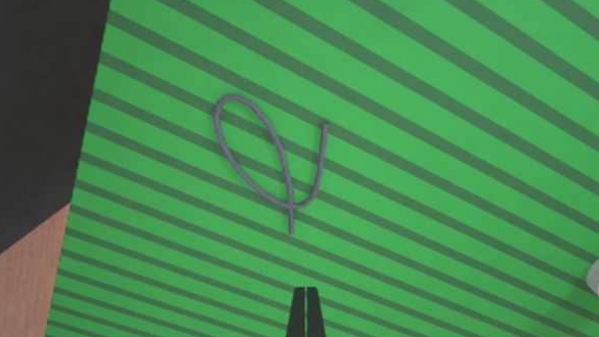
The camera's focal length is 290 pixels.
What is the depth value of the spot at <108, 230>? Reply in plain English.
It's 0.359 m away.
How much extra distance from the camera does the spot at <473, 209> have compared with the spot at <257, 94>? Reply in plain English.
Close to 0.057 m.
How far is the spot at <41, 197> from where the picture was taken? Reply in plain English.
The spot at <41, 197> sits about 0.818 m away.
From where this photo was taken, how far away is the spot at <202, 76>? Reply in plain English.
That's 0.276 m.
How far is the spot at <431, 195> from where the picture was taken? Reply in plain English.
I'd say 0.332 m.
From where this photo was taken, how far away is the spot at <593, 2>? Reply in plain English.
Its depth is about 0.246 m.
